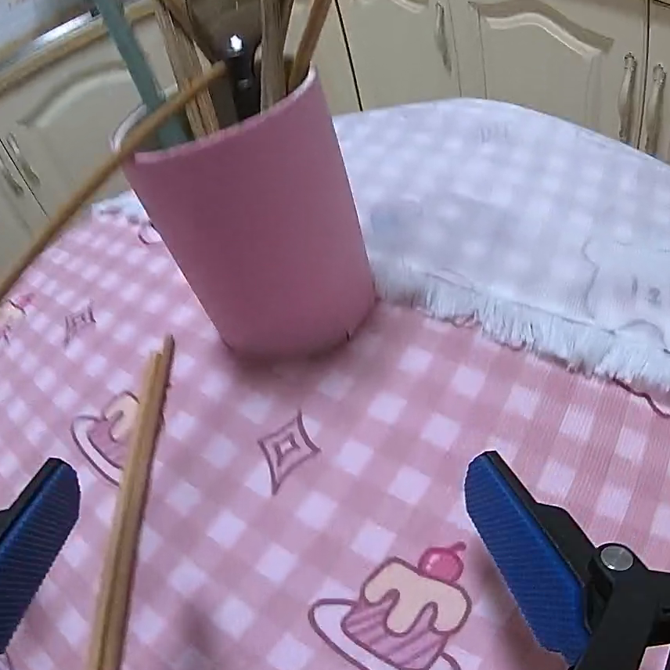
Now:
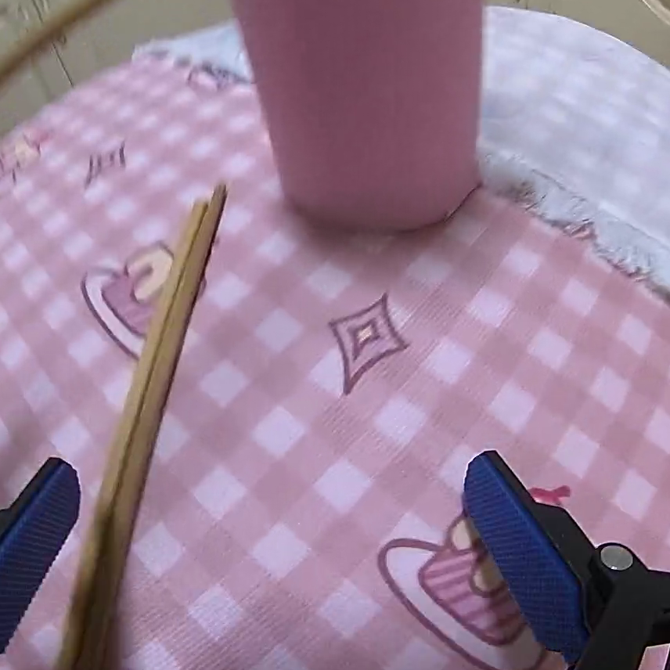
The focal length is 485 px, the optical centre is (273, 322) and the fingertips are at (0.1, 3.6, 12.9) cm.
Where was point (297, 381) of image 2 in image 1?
[236, 489]
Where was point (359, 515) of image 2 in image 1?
[291, 584]
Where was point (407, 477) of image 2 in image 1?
[325, 552]
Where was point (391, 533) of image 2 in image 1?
[317, 595]
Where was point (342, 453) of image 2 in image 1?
[274, 540]
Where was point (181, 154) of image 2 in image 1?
[138, 309]
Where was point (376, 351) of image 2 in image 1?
[295, 458]
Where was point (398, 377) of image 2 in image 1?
[313, 476]
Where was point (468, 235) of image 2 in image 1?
[368, 347]
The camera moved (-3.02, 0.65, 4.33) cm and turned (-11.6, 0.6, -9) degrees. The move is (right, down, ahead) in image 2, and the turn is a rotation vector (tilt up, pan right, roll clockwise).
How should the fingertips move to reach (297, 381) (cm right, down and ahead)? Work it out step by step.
In image 1: (236, 489)
Lens distortion: small
With the camera's turn undone = (236, 489) rotated by (11.6, -0.6, 9) degrees = (216, 378)
Disparity in x = 216 - 297 = -81 px
Pixels from centre = 216 - 273 = -57 px
Depth = (focal length × move right - pixels from centre × move ahead) / disparity = (485 × (-3.02) - (-57) × 4.33) / (-81) = (-1464.7 - (-246.81)) / (-81) = -1217.89 / (-81) = 15.0 cm
Right of the camera = (x - centre x) × depth / focal length = (297 - 273) × 15.0 / 485 = 0.7 cm
Down from the camera = (y - centre y) × depth / focal length = (381 - 322) × 15.0 / 485 = 1.8 cm
Offset = (right, down, depth) - fingertips = (0.7, 1.8, 15.0) - (0.1, 3.6, 12.9) = (0.6, -1.8, 2.1) cm
Between the fingers? no
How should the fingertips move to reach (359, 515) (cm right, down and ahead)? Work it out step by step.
In image 1: (291, 584)
Lens distortion: too large to triangulate
Depth by eye ≈ 12.0 cm
Right of the camera ≈ 2.3 cm
Down from the camera ≈ 5.1 cm
Offset = (right, down, depth) - fingertips = (2.3, 5.1, 12.0) - (0.1, 3.6, 12.9) = (2.2, 1.5, -0.9) cm
Between the fingers? maybe
